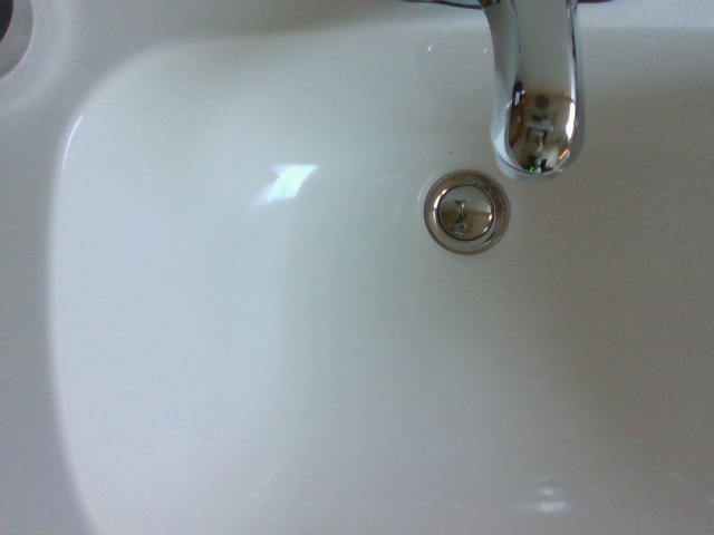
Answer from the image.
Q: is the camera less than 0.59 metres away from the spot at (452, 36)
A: yes
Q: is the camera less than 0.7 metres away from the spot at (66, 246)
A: yes
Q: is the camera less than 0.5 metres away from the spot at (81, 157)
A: yes
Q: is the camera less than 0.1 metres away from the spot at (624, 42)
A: no
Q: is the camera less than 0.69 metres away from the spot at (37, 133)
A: yes
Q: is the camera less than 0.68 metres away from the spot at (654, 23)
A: yes
